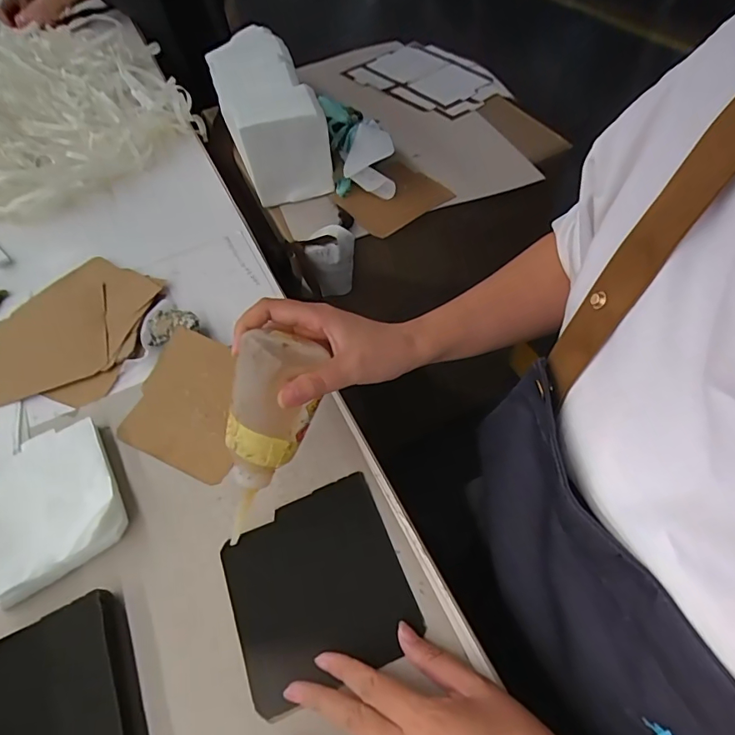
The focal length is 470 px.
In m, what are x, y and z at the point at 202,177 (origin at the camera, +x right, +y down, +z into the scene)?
(-0.245, -0.282, 0.692)

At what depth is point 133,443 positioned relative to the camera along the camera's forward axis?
437mm

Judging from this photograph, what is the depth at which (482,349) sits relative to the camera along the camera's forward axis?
42.3 cm

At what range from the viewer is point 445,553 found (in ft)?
1.611

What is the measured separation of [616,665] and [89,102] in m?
0.925

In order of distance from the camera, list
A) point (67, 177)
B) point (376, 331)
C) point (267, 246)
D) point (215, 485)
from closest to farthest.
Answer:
point (376, 331) < point (215, 485) < point (267, 246) < point (67, 177)

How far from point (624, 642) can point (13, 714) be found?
1.281 feet

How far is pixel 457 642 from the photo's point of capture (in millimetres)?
328

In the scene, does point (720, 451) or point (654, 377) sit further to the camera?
point (654, 377)

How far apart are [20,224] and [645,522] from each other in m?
0.821

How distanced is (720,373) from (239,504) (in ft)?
1.139

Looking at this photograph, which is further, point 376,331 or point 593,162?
point 376,331

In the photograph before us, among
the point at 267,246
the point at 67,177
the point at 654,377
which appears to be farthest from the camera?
the point at 67,177

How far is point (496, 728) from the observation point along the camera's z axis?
26.9 cm

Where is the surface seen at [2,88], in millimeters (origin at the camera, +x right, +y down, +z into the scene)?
(-603, -460, 771)

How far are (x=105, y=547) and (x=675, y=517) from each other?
1.329 feet

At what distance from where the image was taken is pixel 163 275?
1.869 feet

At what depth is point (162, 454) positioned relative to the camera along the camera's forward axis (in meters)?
0.432

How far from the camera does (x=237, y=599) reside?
1.172 ft

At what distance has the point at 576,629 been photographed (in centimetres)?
28.4

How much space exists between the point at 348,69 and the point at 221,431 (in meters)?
0.792

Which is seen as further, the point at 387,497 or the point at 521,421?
the point at 387,497

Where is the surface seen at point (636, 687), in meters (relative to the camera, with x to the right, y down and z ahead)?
(0.137, 0.163, 0.238)
